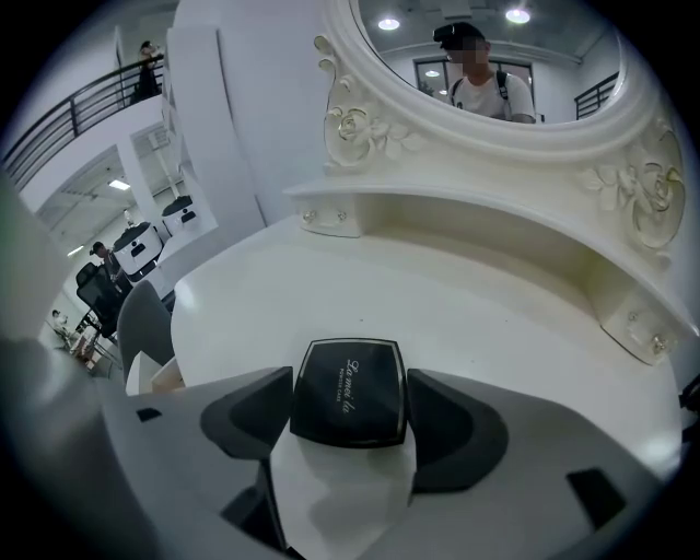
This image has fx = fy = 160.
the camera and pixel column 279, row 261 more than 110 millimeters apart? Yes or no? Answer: yes
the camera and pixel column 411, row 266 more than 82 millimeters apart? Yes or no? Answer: yes
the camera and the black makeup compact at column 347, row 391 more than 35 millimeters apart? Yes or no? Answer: yes
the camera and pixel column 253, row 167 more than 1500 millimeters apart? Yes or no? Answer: no
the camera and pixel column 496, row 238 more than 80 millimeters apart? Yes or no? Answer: yes
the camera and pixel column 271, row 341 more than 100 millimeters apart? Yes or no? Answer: yes
